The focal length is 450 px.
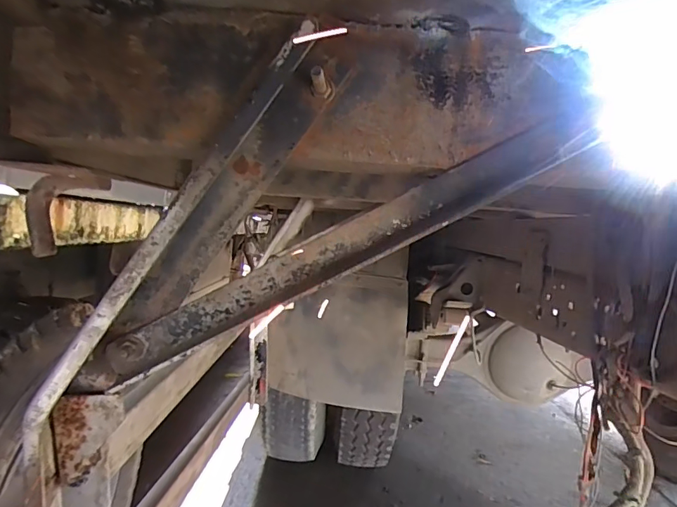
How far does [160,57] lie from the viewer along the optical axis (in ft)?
1.047

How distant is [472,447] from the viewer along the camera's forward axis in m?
2.029

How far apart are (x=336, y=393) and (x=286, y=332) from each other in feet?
0.763

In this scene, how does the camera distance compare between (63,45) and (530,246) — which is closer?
(63,45)

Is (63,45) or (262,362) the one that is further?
(262,362)

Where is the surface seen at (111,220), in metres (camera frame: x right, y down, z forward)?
(-0.460, -0.066, 0.906)

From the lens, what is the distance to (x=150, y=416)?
1.697ft

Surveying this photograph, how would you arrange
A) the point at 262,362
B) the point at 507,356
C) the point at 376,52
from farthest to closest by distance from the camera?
1. the point at 507,356
2. the point at 262,362
3. the point at 376,52

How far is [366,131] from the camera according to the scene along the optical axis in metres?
0.324

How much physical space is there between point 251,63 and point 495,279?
39.40 inches

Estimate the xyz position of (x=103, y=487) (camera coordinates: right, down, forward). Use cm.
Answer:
(-18.1, 18.0, 34.4)

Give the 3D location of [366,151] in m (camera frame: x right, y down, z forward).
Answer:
(0.021, -0.075, 0.325)

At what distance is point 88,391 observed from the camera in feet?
1.101

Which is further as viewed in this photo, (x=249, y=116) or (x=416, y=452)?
(x=416, y=452)

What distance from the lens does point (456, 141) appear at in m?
0.324

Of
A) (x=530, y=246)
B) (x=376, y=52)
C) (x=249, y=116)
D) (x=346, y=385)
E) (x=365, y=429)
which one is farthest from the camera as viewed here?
(x=365, y=429)

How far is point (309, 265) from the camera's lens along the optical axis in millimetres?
326

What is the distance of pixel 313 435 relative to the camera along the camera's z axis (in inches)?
60.91

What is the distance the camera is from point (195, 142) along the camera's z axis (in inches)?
12.66

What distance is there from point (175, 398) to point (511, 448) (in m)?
1.911

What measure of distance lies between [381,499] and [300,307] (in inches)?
29.67

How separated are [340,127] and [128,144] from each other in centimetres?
15.6

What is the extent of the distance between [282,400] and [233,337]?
63.8 centimetres
